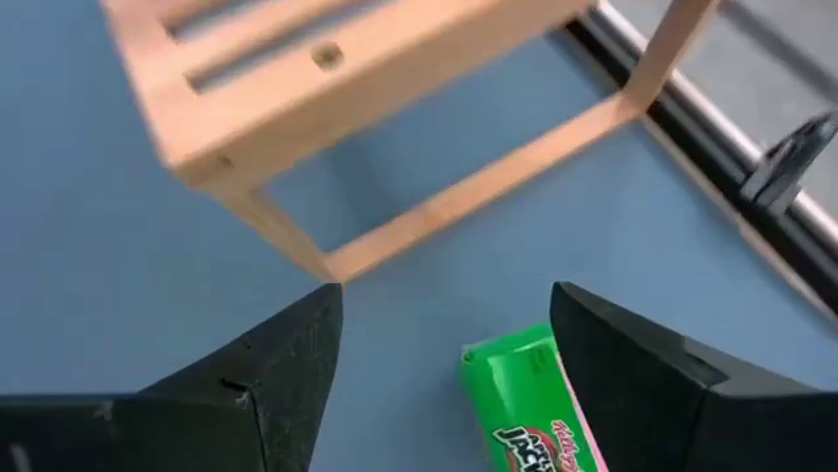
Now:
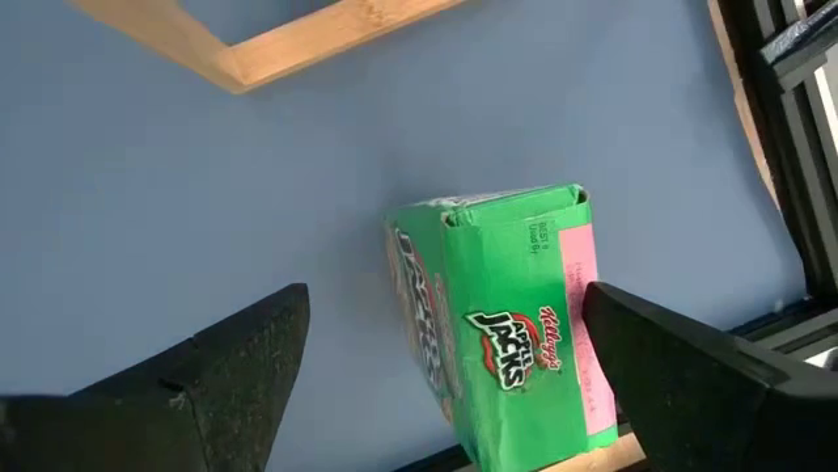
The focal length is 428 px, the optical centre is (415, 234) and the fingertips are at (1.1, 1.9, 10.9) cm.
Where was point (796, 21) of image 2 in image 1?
[757, 168]
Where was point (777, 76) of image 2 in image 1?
[764, 207]
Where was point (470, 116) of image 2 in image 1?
[521, 276]
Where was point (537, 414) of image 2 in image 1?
out of view
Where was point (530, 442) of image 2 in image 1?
out of view
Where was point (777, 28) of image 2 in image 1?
[746, 175]
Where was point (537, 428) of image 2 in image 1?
out of view
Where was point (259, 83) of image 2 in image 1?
[349, 278]
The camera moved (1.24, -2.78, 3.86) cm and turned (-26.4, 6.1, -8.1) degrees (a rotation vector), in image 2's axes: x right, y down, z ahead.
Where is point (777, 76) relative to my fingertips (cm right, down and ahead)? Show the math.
Match in image 1: (764, 207)
Lens distortion: small
Corrected for the turn = (764, 207) rotated by (26.4, -6.1, 8.1) degrees = (742, 52)
Parallax in x = 742 - 777 = -35 px
Pixels from centre = 742 - 415 = 327 px
Depth = (focal length * move right - pixels from centre * move ahead) / parallax = (428 * 1.24 - 327 * 3.86) / (-35) = (530.72 - 1262.22) / (-35) = -731.5 / (-35) = 20.9 cm
Right of the camera: about 17.9 cm
Down from the camera: about -7.8 cm
Offset = (right, down, depth) - fingertips = (17.9, -7.8, 20.9) - (1.1, 1.9, 10.9) = (16.8, -9.7, 10.0) cm
Would the fingertips close on that exact spot? no
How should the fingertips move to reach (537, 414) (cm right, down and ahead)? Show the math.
Match in image 1: out of view, so can't triangulate
Estimated depth: about 11.0 cm
Right of the camera = (x - centre x) * depth / focal length = (537 - 415) * 11.0 / 428 = 3.1 cm
Down from the camera = (y - centre y) * depth / focal length = (414 - 234) * 11.0 / 428 = 4.6 cm
Offset = (right, down, depth) - fingertips = (3.1, 4.6, 11.0) - (1.1, 1.9, 10.9) = (2.0, 2.7, 0.1) cm
Would the fingertips close on that exact spot? no
